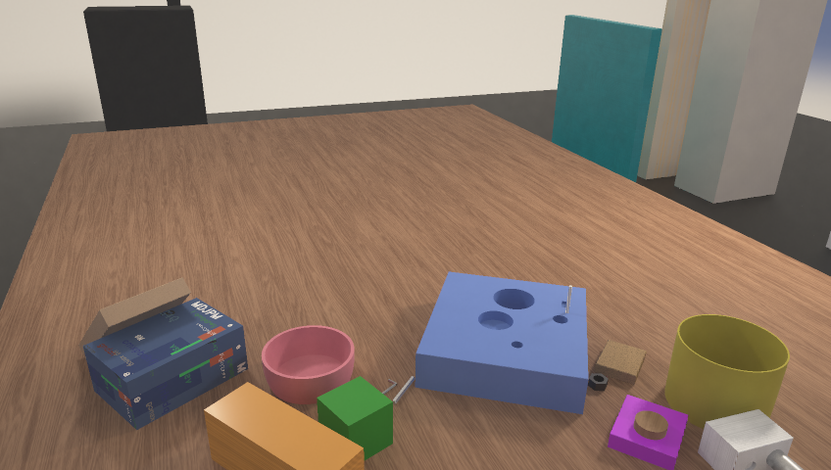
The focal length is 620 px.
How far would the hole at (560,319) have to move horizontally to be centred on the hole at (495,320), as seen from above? 3.1 inches
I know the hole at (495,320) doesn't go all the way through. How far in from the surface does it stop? 0.5 inches
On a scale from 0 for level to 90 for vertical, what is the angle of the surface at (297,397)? 76 degrees
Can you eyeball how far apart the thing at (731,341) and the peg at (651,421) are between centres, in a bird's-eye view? 4.6 inches
